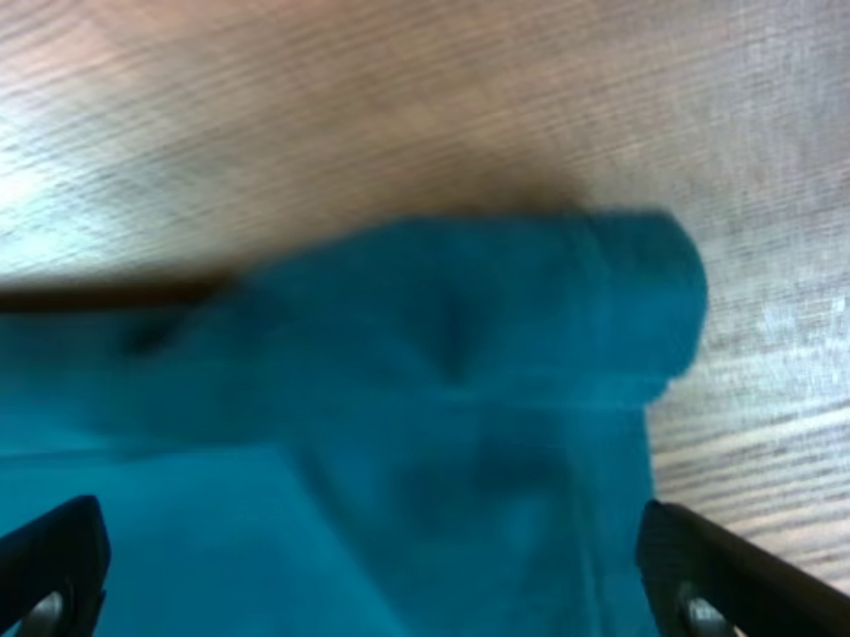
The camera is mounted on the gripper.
teleop check: sideways distance from claw to the cloth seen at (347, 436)?
=> 9 mm left
how far ahead of the gripper tips is the cloth along its axis
=> around 43 mm
